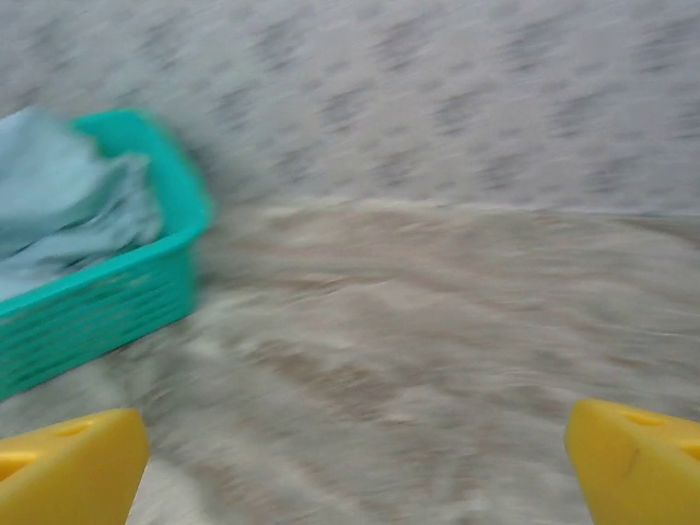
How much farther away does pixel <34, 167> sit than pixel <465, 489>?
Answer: Around 86 millimetres
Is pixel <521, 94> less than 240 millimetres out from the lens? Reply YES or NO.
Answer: NO
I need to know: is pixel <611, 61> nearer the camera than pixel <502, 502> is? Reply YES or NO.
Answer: NO
